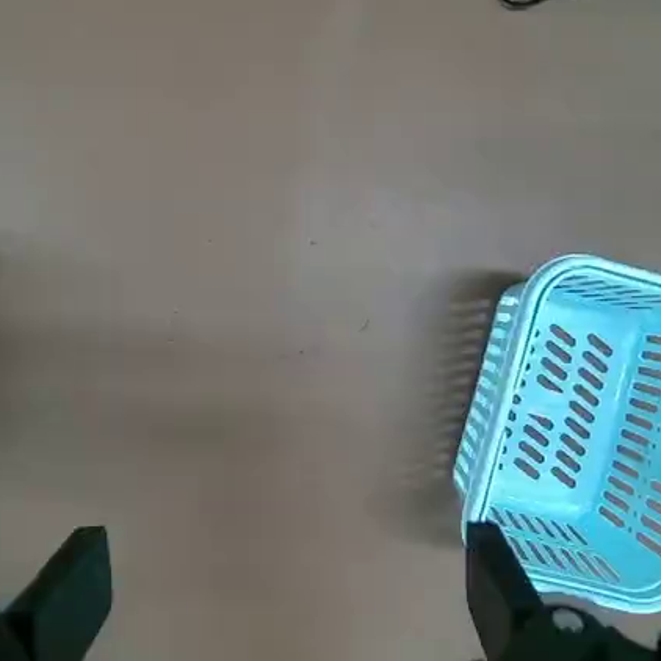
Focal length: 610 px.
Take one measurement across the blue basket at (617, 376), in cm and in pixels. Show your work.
Physical span ~ 26.8 cm
Opposite edges: (559, 591), (645, 271)
Span in pixels = sqrt((645 - 559)**2 + (591 - 271)**2) = 331 px
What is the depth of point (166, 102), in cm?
61.4
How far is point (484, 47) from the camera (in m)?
0.623
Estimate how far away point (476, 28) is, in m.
0.622
